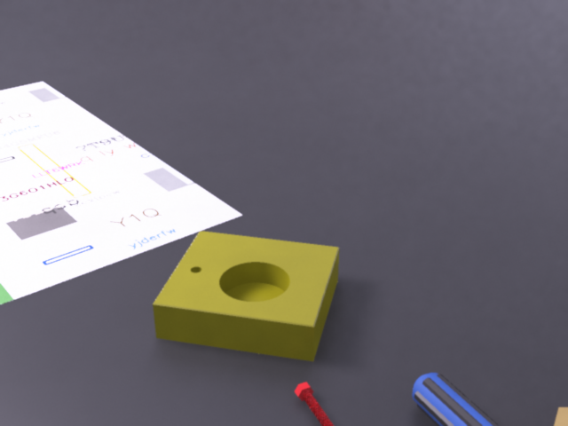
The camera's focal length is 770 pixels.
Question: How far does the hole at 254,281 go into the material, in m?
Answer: approx. 0.012m

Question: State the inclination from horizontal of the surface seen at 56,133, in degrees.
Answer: approx. 0 deg

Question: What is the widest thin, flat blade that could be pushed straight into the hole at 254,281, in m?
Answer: approx. 0.033m

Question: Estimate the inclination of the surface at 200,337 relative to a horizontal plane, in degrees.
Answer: approx. 90 deg

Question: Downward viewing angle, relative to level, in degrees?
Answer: approx. 29 deg

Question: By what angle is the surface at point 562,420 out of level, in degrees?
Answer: approx. 0 deg

